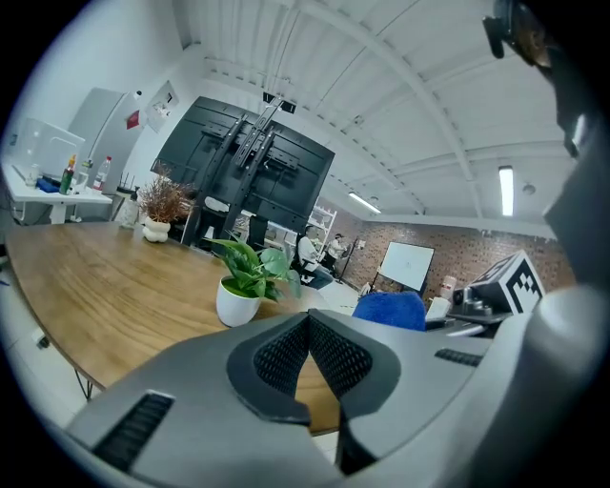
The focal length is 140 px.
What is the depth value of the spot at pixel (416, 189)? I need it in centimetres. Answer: 280.6cm
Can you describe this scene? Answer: A gripper reaches over a wooden table in a bright room with a white ceiling and a brick wall. Potted plants sit on the table, and a large dark screen on a stand is seen from behind. People are visible further back in the room.
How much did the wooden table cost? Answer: I can't tell the table's price from the photo.
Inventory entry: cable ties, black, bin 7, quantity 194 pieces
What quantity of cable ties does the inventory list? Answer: The inventory lists 194 pieces.
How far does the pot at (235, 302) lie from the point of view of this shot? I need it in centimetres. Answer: 24.5cm
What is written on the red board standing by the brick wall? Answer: The board is white, not red, and I can't see any clear writing on it.
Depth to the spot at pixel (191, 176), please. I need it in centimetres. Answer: 71.2cm
